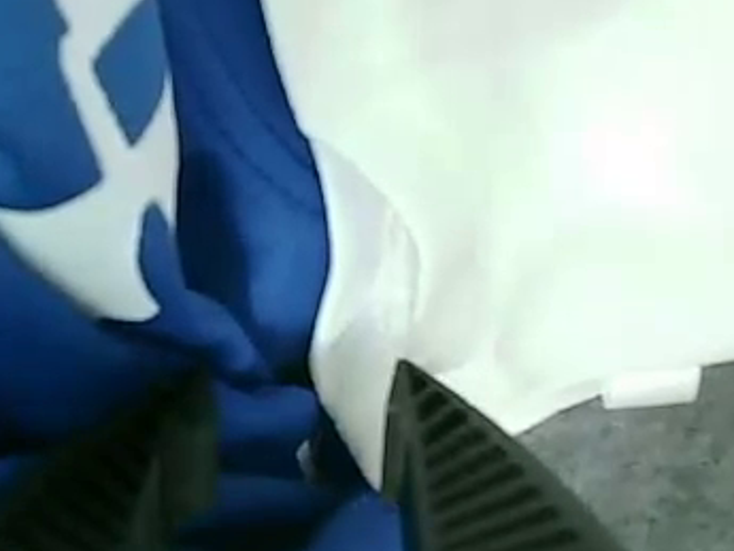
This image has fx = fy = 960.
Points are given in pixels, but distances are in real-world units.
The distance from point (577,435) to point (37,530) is 12 centimeters.
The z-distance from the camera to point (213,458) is 13 centimeters.
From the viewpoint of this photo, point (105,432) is 11 centimeters away.
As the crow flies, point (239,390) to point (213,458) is 1 centimeter.
